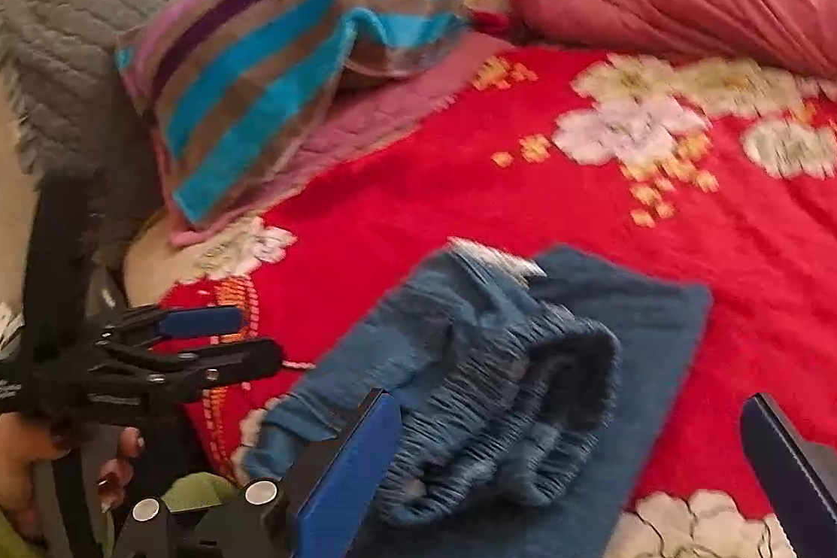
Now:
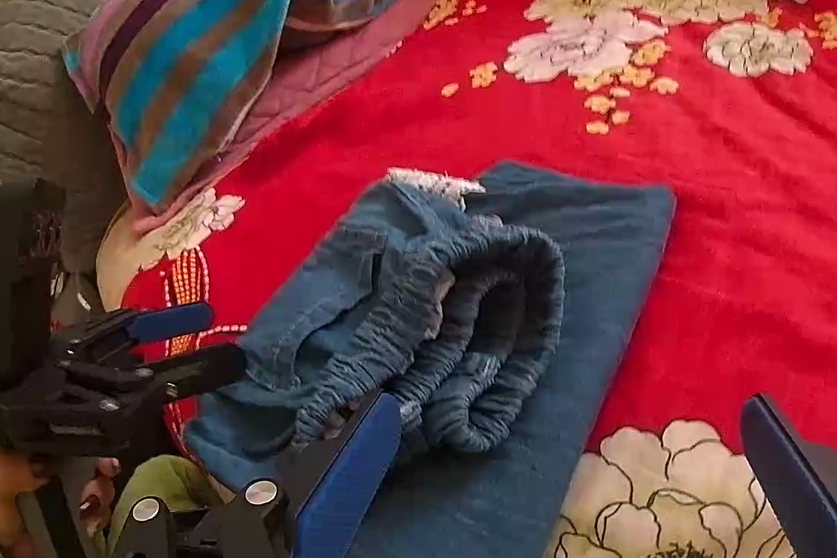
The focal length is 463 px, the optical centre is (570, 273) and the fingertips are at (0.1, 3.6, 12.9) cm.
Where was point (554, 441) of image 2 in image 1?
[600, 500]
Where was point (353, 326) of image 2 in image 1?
[428, 388]
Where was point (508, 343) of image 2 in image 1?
[566, 416]
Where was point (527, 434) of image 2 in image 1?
[579, 494]
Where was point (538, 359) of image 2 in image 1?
[593, 432]
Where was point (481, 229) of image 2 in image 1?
[556, 320]
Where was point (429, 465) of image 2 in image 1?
[492, 515]
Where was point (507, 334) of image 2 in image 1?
[566, 408]
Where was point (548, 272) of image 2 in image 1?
[607, 359]
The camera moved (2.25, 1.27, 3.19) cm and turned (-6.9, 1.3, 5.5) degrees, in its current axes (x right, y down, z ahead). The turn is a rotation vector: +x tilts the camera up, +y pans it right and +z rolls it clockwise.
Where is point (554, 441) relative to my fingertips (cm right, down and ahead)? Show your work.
In image 1: (600, 500)
Lens distortion: too large to triangulate
Depth ~ 16.1 cm
Right of the camera ~ -0.6 cm
Down from the camera ~ 6.1 cm
Offset = (right, down, depth) - fingertips = (-0.6, 6.1, 16.1) - (0.1, 3.6, 12.9) = (-0.7, 2.5, 3.2) cm
Between the fingers? no
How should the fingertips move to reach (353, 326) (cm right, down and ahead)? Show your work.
In image 1: (428, 388)
Lens distortion: too large to triangulate
Depth ~ 17.8 cm
Right of the camera ~ -9.1 cm
Down from the camera ~ 2.2 cm
Offset = (right, down, depth) - fingertips = (-9.1, 2.2, 17.8) - (0.1, 3.6, 12.9) = (-9.2, -1.4, 4.9) cm
Between the fingers? no
